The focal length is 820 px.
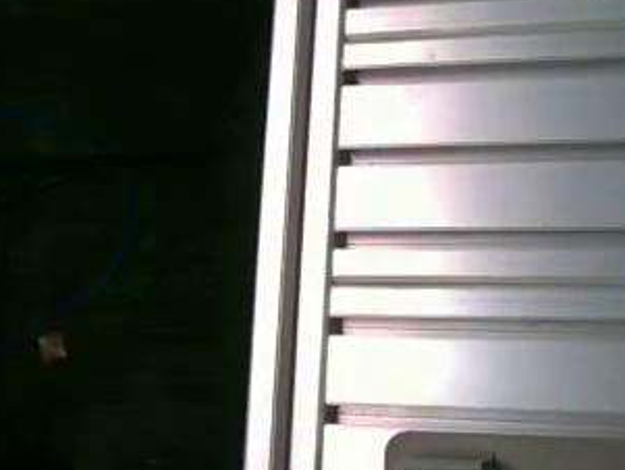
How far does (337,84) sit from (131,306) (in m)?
0.925

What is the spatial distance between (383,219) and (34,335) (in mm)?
1023

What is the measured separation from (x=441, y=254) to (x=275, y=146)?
91 millimetres

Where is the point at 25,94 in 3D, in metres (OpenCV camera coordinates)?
(-0.437, -0.215, 1.339)

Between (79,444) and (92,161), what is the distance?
16.40 inches

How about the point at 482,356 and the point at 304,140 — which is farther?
the point at 304,140

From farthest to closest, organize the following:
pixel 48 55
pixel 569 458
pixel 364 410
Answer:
pixel 48 55 → pixel 364 410 → pixel 569 458

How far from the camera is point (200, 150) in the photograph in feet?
4.119

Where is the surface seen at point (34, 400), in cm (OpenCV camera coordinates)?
(-40.5, 24.4, 126.0)

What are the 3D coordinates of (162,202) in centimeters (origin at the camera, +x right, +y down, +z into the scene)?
(-21.6, -4.6, 125.5)

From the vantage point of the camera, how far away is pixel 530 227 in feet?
1.144

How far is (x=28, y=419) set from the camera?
1259 millimetres

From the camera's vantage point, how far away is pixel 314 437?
0.357 metres

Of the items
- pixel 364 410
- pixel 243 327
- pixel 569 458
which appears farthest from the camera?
pixel 243 327

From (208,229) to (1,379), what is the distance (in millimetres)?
383

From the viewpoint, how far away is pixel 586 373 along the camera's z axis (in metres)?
0.334

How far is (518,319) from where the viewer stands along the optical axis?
0.346 metres

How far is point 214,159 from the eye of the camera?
1.244 metres

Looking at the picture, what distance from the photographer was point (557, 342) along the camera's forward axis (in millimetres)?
340

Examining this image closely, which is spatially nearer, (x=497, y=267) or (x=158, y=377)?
(x=497, y=267)

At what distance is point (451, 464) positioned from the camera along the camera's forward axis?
1.055ft

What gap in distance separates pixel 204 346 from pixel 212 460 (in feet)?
0.529

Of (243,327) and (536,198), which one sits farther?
(243,327)
